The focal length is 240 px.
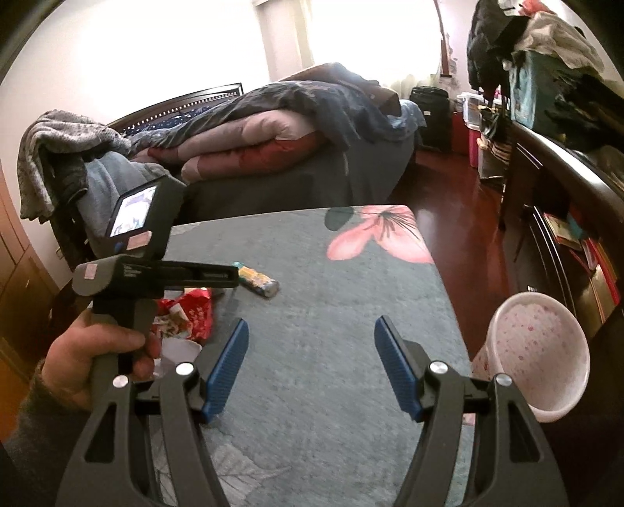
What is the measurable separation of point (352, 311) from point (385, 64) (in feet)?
10.23

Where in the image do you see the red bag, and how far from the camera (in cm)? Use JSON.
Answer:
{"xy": [191, 312], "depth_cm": 24.3}

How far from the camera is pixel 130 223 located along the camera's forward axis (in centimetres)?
15.6

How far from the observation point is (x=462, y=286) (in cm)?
88.5

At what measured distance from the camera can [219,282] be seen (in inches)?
8.18

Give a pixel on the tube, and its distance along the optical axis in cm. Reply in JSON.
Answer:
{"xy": [259, 282], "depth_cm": 27.1}

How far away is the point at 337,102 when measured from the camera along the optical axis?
48.2 centimetres

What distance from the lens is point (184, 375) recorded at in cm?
6.7

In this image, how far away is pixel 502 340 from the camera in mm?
269

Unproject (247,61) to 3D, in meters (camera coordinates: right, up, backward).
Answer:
(-0.894, 2.699, -2.343)

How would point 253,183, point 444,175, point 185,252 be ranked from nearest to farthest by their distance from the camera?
point 185,252 → point 253,183 → point 444,175

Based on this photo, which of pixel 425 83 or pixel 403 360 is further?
pixel 425 83

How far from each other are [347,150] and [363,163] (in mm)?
252

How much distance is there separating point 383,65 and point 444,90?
2.599ft

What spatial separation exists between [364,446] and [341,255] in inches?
8.79

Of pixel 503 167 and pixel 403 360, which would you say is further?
pixel 503 167

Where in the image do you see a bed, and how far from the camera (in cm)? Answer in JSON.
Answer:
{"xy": [293, 176], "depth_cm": 58.0}

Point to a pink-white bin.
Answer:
[542,351]

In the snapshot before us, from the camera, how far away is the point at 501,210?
3.419ft

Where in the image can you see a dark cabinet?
(546, 187)

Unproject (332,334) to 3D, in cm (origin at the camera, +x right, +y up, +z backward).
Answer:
(1.8, -7.1, -21.7)

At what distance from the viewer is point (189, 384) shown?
66 mm
